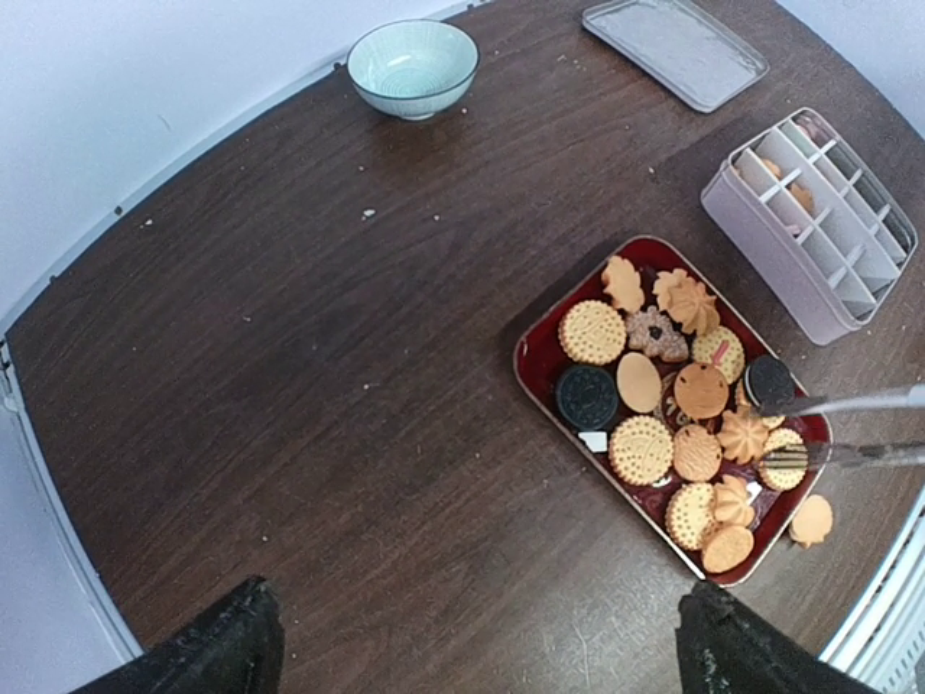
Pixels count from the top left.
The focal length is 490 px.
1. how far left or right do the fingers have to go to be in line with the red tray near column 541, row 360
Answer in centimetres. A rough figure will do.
Close to 4 cm right.
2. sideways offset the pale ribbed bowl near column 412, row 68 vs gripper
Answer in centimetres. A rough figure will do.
Just about 6 cm left.
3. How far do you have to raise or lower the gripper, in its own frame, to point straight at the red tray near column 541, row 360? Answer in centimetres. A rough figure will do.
Go 5 cm down.
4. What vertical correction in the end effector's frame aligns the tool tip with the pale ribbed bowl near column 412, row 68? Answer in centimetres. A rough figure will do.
Go 17 cm up.
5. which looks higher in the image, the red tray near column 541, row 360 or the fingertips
The red tray near column 541, row 360 is higher in the image.
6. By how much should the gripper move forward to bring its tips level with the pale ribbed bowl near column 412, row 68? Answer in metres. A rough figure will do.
Looks like 0.40 m.
